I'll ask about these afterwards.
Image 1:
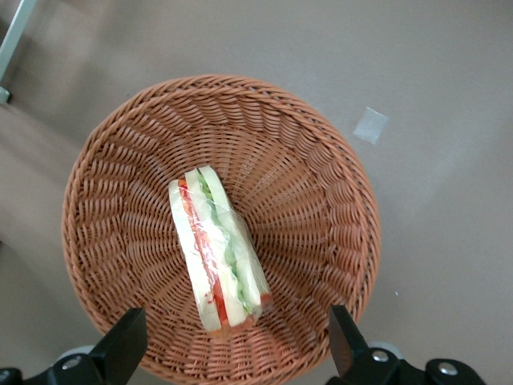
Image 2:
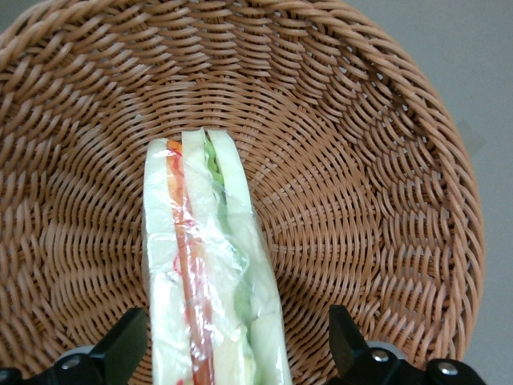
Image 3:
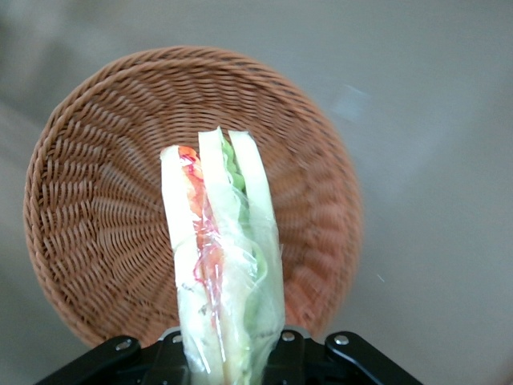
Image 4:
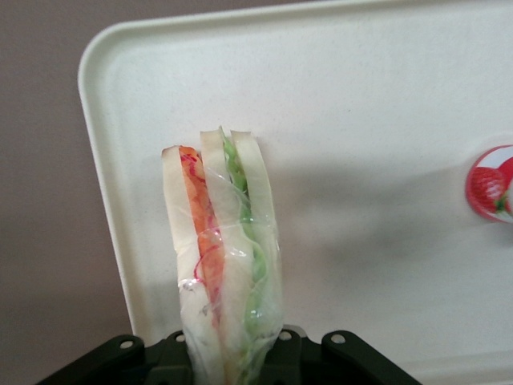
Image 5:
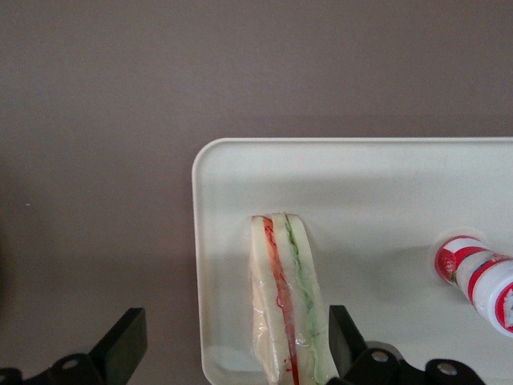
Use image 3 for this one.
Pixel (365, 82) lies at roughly 299 millimeters from the camera.
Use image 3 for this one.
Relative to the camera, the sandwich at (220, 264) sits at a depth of 119 millimeters.
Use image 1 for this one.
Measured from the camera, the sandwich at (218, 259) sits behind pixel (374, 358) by 139 millimeters.
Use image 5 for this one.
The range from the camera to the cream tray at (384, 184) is 287 millimeters.
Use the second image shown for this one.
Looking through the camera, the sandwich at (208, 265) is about 125 millimeters away.
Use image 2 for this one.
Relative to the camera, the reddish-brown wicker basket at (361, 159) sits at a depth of 202 millimeters.
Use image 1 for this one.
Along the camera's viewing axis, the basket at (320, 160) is 286 millimeters out.
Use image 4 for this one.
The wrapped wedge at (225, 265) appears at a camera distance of 122 millimeters.
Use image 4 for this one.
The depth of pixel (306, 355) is 109 millimeters.
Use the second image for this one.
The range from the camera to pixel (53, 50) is 159 millimeters.
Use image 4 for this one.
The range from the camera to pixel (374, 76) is 188 millimeters.
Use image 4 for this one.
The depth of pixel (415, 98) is 192 millimeters.
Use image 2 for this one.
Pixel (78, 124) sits 194 millimeters from the camera.
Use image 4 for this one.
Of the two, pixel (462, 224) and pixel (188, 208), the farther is pixel (462, 224).
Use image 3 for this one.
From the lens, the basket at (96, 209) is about 317 millimeters away.
